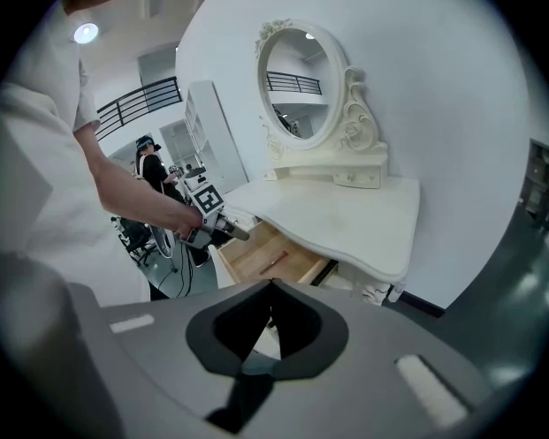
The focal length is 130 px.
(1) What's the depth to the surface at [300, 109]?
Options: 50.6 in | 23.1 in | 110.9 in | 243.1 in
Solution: 23.1 in
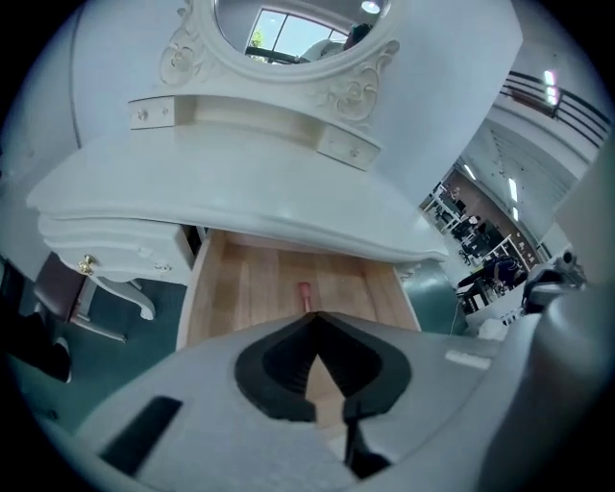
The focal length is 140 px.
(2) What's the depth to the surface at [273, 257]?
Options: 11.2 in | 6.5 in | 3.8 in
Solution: 11.2 in
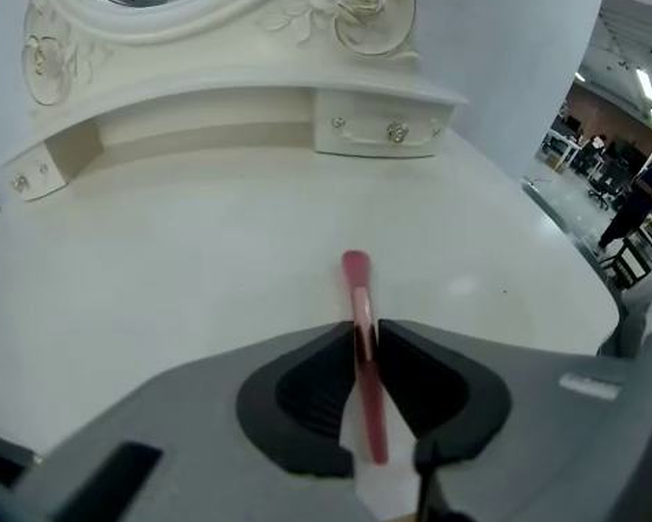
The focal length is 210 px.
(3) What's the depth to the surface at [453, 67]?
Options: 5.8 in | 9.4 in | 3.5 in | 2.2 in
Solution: 9.4 in
